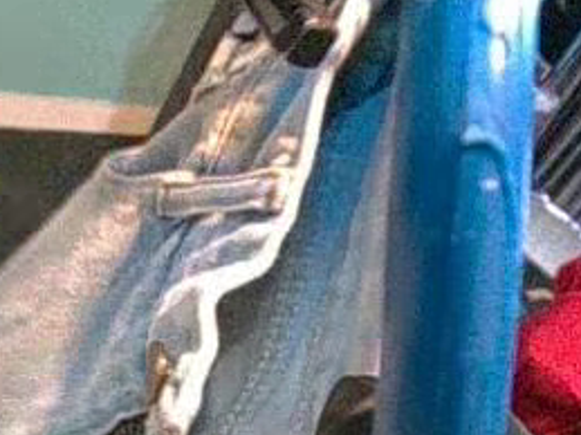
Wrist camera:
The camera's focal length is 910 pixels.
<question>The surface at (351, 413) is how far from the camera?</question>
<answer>8.1 centimeters.</answer>
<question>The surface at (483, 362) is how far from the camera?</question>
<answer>5.7 centimeters.</answer>
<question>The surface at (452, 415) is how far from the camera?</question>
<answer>5.6 centimeters.</answer>
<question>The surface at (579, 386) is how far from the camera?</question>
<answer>126.4 centimeters.</answer>
